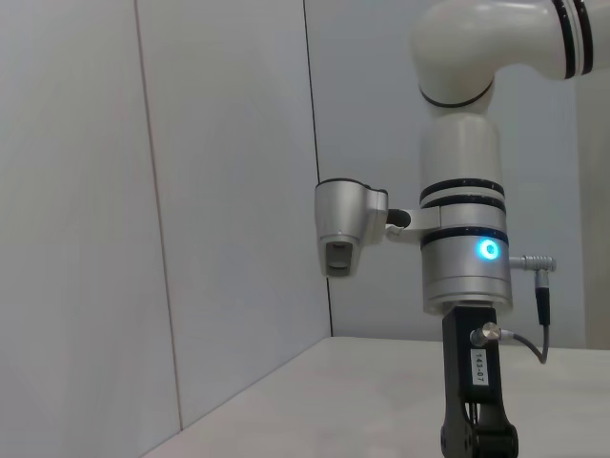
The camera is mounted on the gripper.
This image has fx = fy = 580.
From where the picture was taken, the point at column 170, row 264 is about 63 cm away.
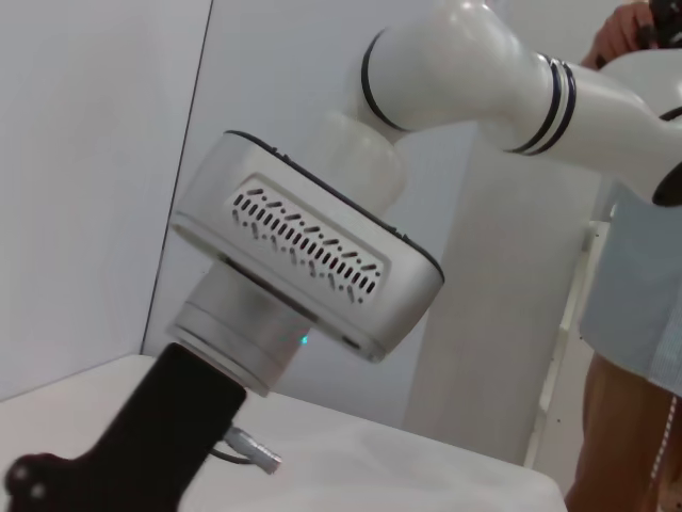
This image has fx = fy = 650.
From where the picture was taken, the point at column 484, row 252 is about 180 cm away.
